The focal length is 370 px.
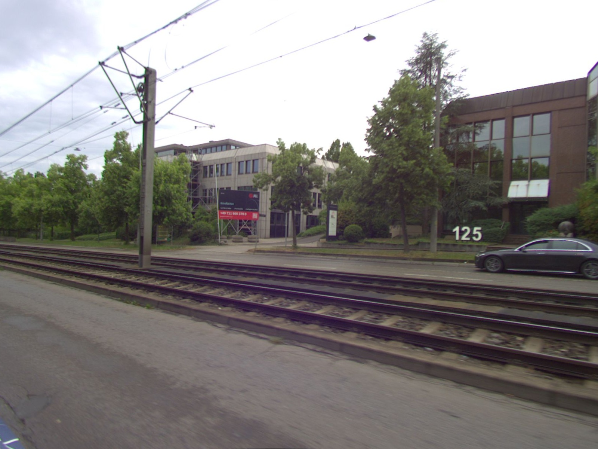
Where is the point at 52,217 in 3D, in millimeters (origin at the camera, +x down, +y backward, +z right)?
(-883, -47665, -32714)

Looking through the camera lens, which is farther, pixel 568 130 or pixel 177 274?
pixel 568 130

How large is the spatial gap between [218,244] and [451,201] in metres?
21.7

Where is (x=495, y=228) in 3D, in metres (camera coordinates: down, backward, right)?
(0.27, -27.60, 14.02)

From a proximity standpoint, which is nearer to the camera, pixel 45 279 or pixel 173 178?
pixel 45 279

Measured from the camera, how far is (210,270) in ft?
42.2

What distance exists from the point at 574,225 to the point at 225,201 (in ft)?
95.5

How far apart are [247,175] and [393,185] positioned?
29.7 m

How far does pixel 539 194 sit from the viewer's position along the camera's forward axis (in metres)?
28.0

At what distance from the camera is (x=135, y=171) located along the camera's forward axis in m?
38.3

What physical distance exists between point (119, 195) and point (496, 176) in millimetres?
35059

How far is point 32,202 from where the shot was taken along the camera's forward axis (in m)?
54.7

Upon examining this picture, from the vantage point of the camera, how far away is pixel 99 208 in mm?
38167

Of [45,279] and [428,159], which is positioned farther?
[428,159]

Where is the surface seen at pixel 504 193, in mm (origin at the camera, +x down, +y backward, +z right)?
(-2325, -29531, 15618)

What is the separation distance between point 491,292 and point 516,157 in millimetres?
24643

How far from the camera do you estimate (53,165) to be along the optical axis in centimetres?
5445

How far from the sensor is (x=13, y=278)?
1136 cm

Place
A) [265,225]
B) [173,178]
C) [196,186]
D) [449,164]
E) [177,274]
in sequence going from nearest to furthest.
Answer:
[177,274] < [449,164] < [173,178] < [265,225] < [196,186]

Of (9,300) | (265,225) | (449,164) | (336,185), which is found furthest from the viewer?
(265,225)

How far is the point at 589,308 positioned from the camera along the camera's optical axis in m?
6.63

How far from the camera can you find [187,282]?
410 inches

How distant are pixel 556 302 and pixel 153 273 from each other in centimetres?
1126
